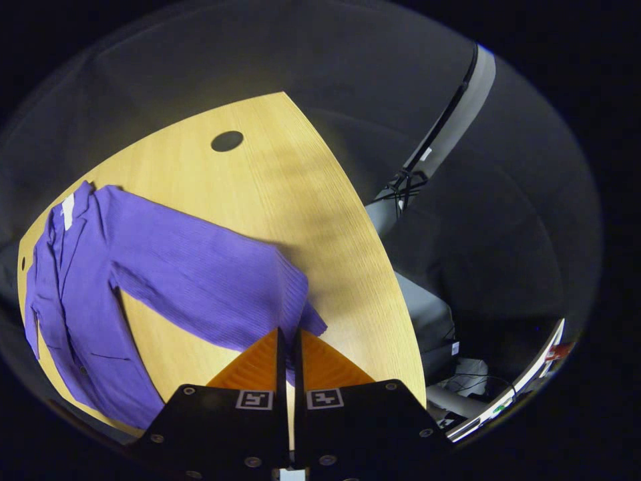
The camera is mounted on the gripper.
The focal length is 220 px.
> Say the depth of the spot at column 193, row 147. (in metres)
Somewhere near 0.283 m.
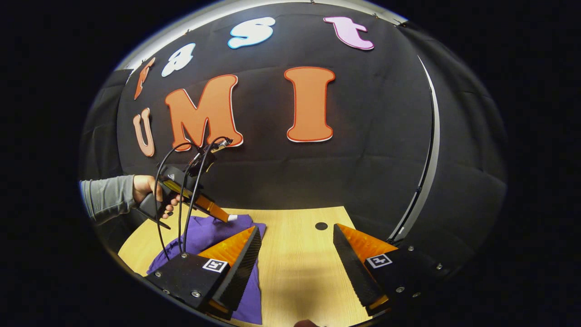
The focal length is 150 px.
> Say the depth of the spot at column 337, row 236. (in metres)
Somewhere near 0.135 m.
